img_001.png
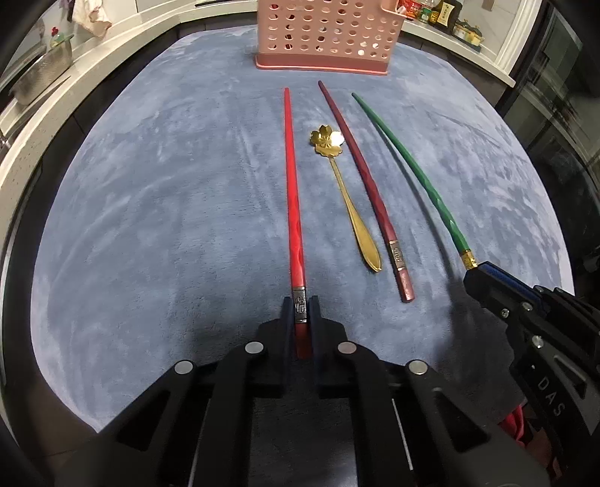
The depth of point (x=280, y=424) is 9.8 cm.
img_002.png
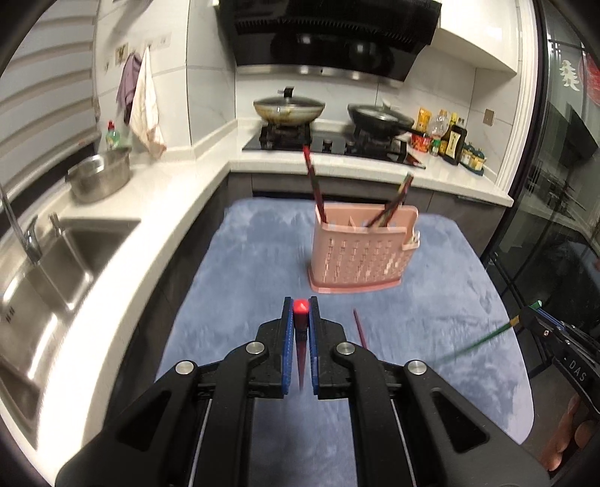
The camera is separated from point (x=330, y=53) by 83.3 cm.
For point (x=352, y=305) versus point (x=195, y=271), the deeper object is point (x=195, y=271).
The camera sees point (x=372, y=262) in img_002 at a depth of 37.5 cm.
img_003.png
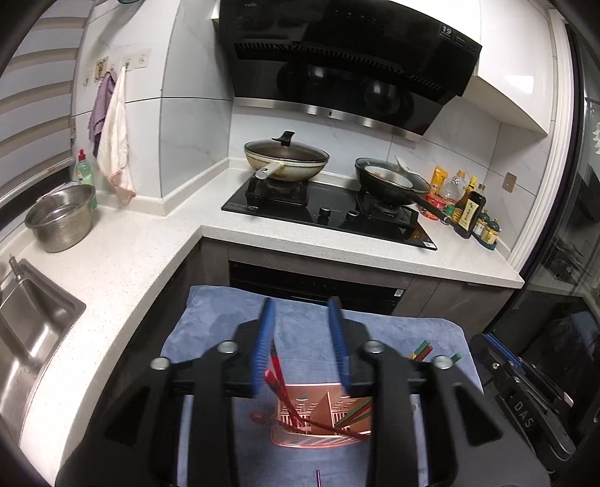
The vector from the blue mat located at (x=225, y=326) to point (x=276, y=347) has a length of 11.0 cm.
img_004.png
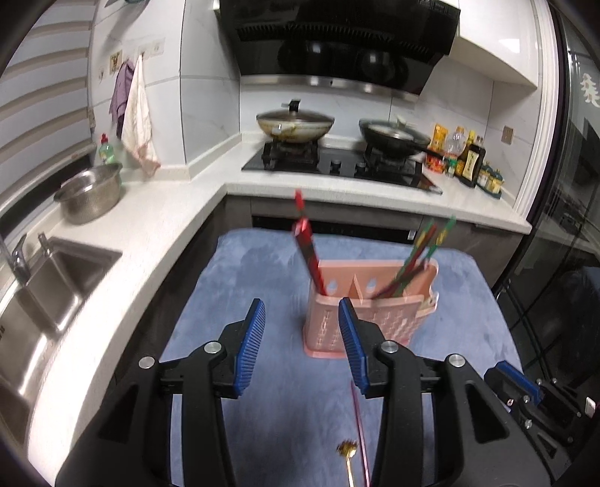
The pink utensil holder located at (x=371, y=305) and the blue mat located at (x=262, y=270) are 28.1 cm apart.
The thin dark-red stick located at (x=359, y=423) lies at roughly 24.2 cm from the camera.
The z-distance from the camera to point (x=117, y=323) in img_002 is 25.2 cm.
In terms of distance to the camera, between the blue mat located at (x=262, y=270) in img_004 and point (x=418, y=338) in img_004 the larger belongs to the blue mat located at (x=262, y=270) in img_004.
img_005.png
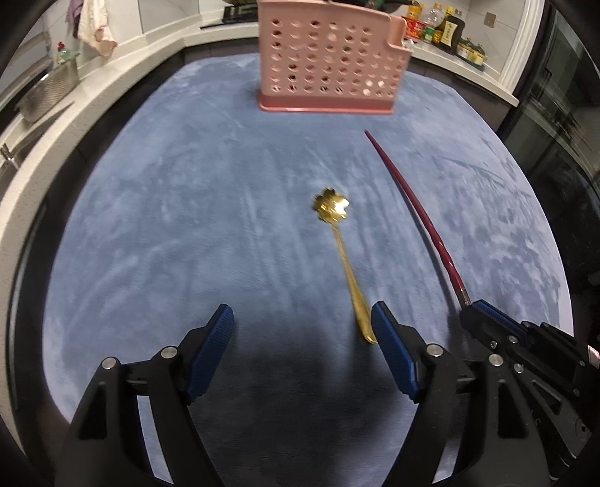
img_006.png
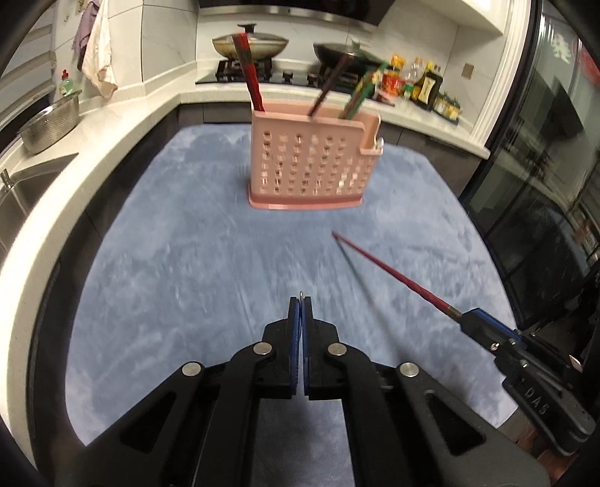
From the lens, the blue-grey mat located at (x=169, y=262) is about 25.8 cm away.
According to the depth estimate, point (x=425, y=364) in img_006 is 22.2 cm from the camera.
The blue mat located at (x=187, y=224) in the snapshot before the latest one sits 17.1 cm from the camera.
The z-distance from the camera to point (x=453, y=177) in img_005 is 22.2 cm.
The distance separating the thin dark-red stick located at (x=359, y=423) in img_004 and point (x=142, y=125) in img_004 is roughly 89.6 cm.
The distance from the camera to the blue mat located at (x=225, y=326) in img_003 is 42.5 cm.
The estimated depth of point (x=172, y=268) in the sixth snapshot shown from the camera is 25.4 cm.
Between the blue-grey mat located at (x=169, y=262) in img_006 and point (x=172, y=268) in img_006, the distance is 1.0 cm.
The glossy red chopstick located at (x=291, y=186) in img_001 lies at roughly 15.6 cm from the camera.
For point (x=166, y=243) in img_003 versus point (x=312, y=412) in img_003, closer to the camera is point (x=312, y=412) in img_003.
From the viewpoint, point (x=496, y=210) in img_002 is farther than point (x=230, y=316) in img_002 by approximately 46.8 cm.
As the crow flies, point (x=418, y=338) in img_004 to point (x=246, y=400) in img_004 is 30.8 cm.
